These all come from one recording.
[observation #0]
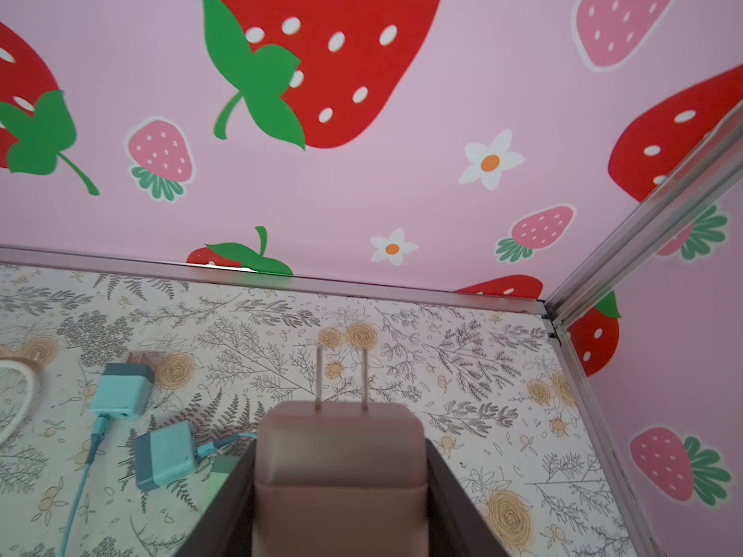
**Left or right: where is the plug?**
Left.

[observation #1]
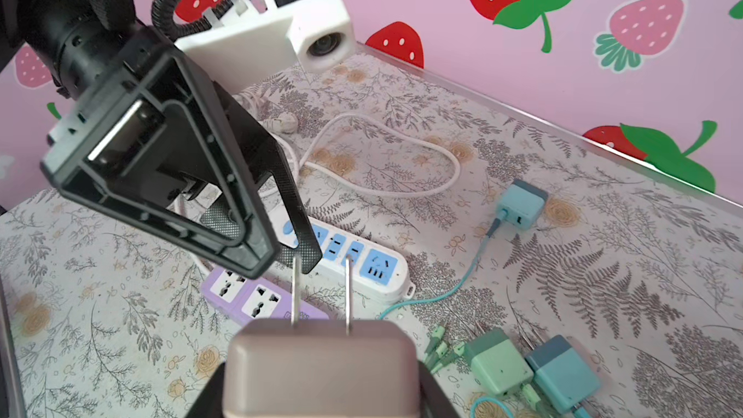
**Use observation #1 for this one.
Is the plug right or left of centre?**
Right.

